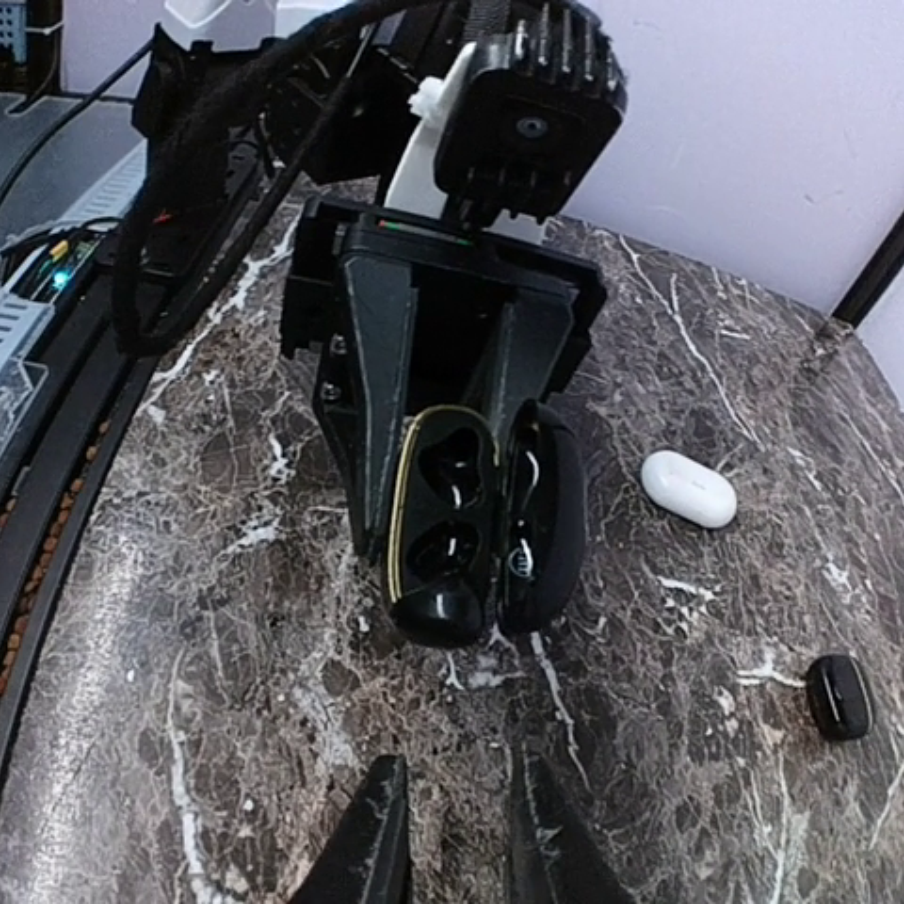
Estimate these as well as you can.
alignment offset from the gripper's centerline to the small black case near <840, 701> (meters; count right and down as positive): [+0.213, +0.166]
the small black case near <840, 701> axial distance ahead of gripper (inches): 5.8
